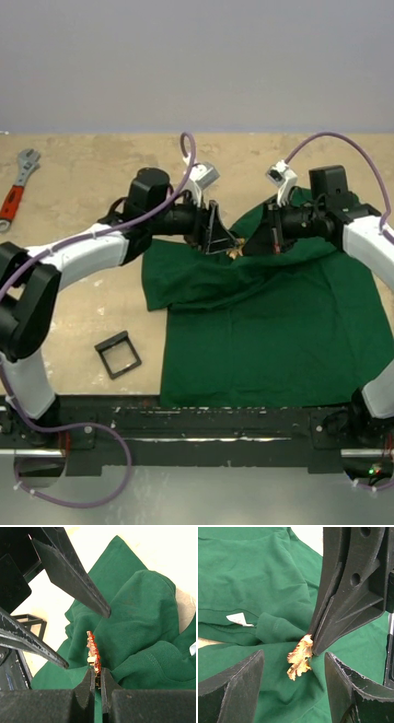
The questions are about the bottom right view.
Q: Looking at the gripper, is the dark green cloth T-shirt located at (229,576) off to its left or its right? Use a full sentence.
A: The lateral correction needed for the dark green cloth T-shirt located at (229,576) is to the left.
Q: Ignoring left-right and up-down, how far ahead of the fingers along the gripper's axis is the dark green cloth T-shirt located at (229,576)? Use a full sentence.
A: The forward offset of the dark green cloth T-shirt located at (229,576) from the gripper's fingertips along the tool axis is 0.170 meters.
